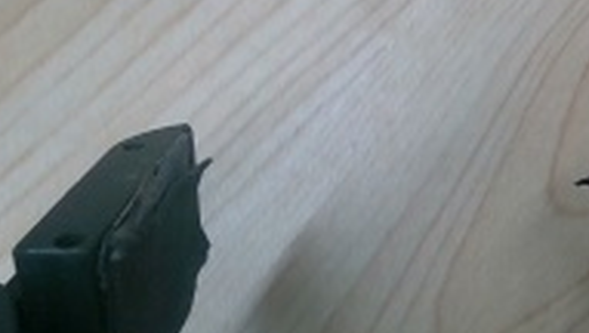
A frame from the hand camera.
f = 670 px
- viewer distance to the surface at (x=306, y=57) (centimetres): 13
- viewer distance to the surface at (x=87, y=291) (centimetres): 7
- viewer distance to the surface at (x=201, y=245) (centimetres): 12
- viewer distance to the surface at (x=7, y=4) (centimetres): 16
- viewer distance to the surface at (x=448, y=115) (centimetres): 12
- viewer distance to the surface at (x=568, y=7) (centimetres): 12
